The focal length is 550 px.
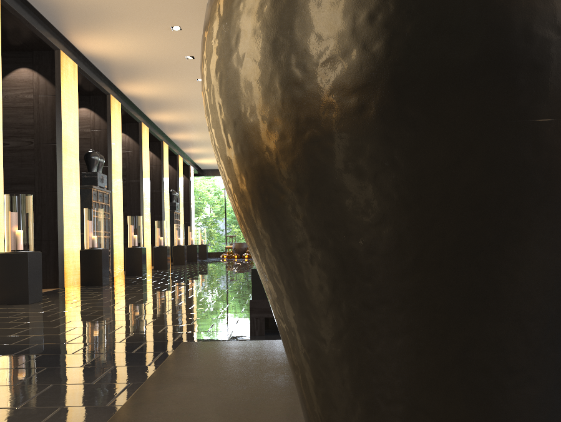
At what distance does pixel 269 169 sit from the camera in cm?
26

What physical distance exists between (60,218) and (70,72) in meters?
2.77

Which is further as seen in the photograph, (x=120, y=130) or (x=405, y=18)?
(x=120, y=130)

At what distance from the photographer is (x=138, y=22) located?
925cm

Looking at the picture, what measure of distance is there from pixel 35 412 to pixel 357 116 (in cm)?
257

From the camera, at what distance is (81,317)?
17.9 ft

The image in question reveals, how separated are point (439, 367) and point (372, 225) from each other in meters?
0.07

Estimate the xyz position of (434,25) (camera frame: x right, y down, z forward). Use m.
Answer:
(0.06, -0.07, 0.21)

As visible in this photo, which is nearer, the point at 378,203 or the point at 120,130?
the point at 378,203

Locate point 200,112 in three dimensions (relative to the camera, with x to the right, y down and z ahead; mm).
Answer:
(-2250, -2751, 15664)

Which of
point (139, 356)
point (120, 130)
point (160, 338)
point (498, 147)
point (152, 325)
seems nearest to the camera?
point (498, 147)

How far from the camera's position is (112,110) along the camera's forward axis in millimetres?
12791

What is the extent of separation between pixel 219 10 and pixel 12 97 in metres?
10.6

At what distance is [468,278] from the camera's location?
228mm

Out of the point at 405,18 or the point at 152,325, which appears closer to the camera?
the point at 405,18

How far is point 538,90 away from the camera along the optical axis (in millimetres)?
204

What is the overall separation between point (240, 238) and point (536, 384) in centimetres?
2975

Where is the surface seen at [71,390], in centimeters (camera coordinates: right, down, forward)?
(-104, 89, 271)

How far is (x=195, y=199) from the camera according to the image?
97.7 feet

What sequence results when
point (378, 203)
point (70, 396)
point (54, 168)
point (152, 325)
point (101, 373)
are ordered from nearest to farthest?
point (378, 203), point (70, 396), point (101, 373), point (152, 325), point (54, 168)

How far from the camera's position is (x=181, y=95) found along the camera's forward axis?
45.4 ft

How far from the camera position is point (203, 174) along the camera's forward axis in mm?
27501
